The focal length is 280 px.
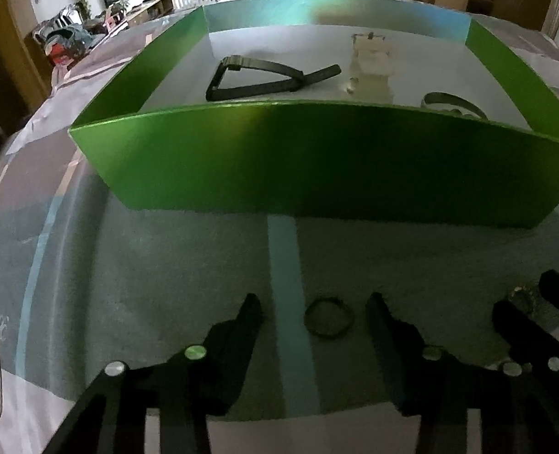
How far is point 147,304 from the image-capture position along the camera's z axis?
0.447ft

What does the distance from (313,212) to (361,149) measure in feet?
0.166

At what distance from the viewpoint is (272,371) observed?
11.4 centimetres

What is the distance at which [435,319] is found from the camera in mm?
115

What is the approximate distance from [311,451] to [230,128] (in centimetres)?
13.9

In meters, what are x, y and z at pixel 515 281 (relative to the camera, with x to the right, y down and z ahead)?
(0.132, 0.031, 0.115)

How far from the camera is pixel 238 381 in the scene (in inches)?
3.19

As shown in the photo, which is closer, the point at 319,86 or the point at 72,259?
the point at 72,259

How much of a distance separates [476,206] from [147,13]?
14.841 ft

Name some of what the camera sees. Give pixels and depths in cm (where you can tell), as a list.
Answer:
- dark strap (265,76)
- dark ring (328,317)
- bangle (453,101)
- green box (334,162): 11.4 cm

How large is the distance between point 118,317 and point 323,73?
0.230 m

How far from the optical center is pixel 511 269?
120mm

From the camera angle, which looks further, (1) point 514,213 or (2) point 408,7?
(2) point 408,7

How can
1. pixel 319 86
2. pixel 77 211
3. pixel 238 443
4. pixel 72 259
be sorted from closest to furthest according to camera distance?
1. pixel 238 443
2. pixel 72 259
3. pixel 77 211
4. pixel 319 86

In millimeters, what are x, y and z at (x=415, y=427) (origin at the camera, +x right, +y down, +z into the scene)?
(57, 90, 90)

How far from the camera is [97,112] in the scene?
0.122 m

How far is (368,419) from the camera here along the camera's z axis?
0.316ft

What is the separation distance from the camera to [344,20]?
0.203 metres
